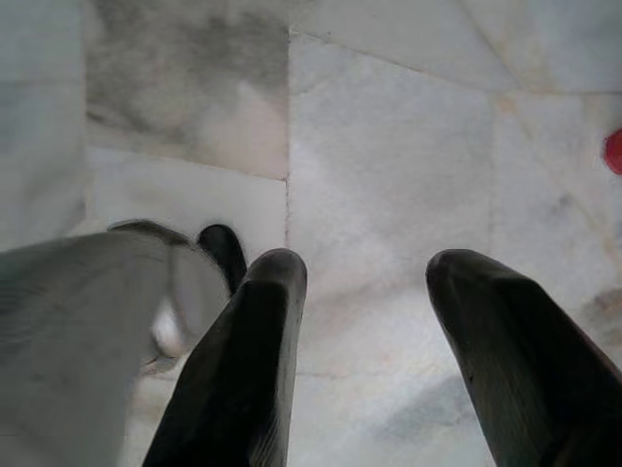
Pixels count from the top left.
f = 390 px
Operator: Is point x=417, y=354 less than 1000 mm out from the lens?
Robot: Yes
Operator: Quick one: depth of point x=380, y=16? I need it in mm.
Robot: Around 610 mm
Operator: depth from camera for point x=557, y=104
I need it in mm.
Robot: Around 632 mm
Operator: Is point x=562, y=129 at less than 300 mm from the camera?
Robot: No
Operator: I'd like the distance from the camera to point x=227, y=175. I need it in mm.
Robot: Around 605 mm
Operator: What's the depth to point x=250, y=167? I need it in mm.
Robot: Around 606 mm
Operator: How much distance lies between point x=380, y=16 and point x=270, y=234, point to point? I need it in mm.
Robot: Around 379 mm
